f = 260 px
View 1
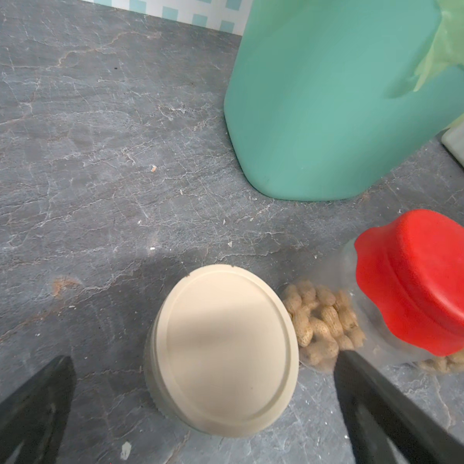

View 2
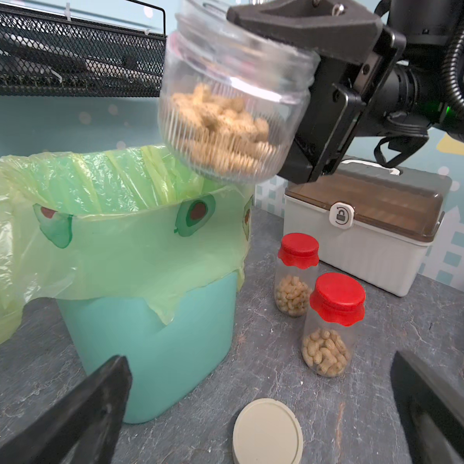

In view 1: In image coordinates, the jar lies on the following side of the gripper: right.
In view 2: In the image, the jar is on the right.
